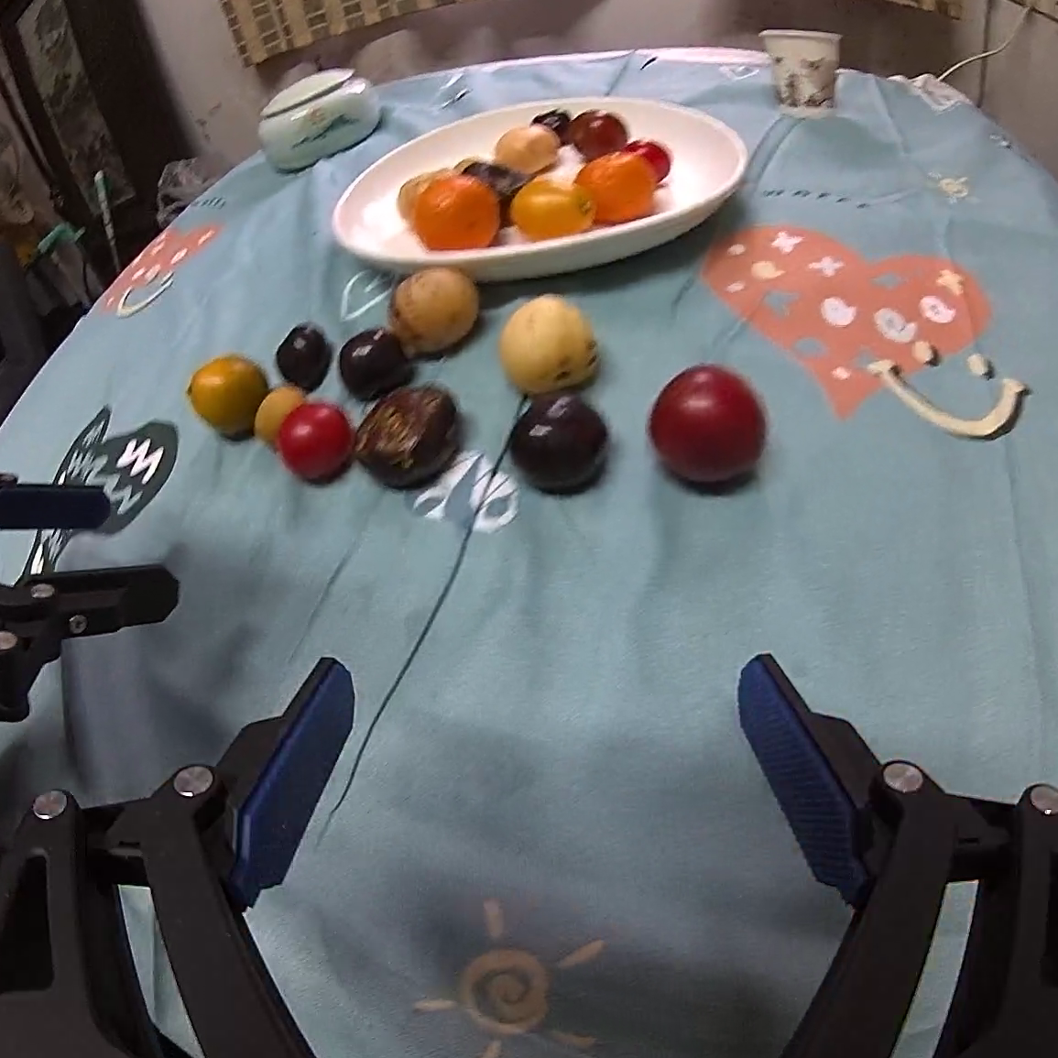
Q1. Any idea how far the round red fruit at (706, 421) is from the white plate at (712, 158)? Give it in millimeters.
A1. 235 mm

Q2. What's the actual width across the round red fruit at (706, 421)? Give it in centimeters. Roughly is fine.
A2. 4 cm

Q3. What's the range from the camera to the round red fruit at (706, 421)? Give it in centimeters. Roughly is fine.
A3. 17 cm

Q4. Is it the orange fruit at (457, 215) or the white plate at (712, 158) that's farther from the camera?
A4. The white plate

